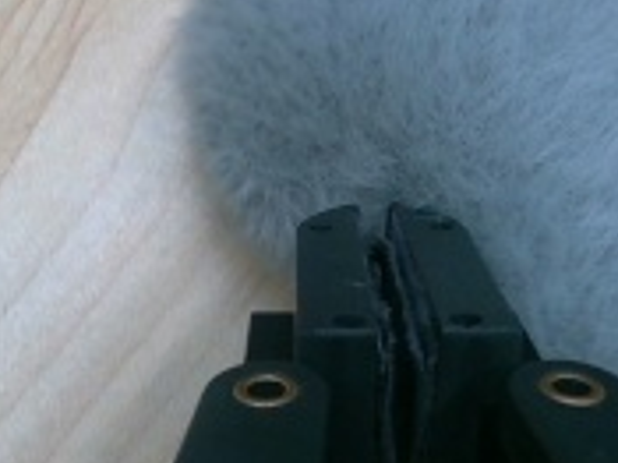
(1) Estimate the distance from the camera to the mitten seen at 563,111. (Unit: inches)
Solution: 4.8 inches.
(2) Guess how far pixel 425,185 is from the lens. (Unit: inches)
Solution: 4.7 inches.
(3) Which is nearer to us in this shot, pixel 563,411 or pixel 8,394?
Solution: Pixel 563,411.
(4) I want to know how far pixel 270,238 is from the camera. (Unit: inches)
Solution: 4.8 inches.
(5) At what distance from the camera does pixel 93,266 appear (inches)?
Solution: 5.0 inches.
(6) How far is pixel 93,266 from the mitten seen at 563,111 (inches)?
Solution: 3.2 inches.
(7) Depth to pixel 30,40, please. (Unit: inches)
Solution: 5.7 inches.
(8) If I'm looking through this camera, how far away is pixel 135,8 (inches)?
Solution: 5.9 inches.
